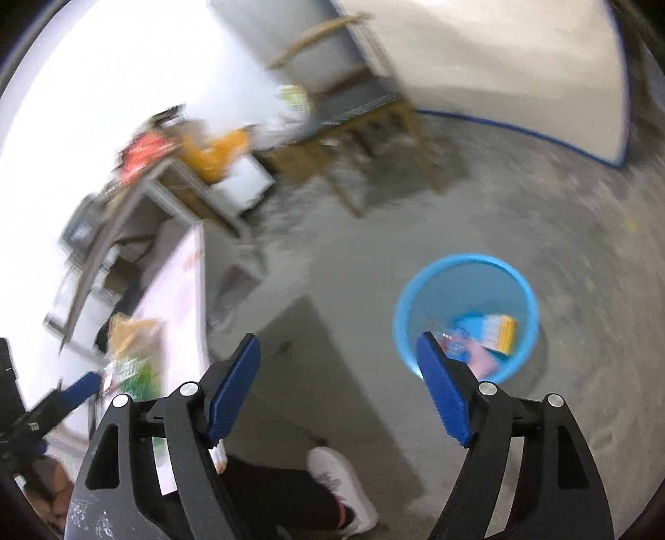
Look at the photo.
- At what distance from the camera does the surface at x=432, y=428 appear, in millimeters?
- around 491 millimeters
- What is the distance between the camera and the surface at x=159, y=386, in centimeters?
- around 28.2 centimeters
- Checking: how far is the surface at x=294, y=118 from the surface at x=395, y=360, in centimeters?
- around 144.8 centimeters
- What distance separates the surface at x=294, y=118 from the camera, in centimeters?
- around 135.2 centimeters
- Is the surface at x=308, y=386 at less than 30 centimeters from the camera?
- no
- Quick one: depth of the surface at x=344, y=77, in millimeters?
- around 924 millimeters
